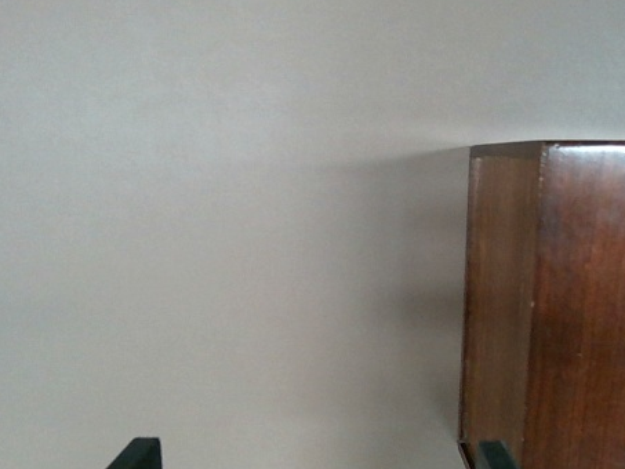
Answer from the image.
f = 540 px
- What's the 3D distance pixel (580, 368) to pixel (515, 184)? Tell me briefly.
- Measured point to point, pixel (580, 368) and pixel (515, 184) are 14.9 centimetres apart.
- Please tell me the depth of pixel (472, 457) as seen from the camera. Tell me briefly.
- The camera is separated from pixel (472, 457) by 54.6 centimetres.
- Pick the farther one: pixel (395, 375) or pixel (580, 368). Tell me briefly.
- For pixel (395, 375) versus pixel (580, 368), the deeper object is pixel (395, 375).
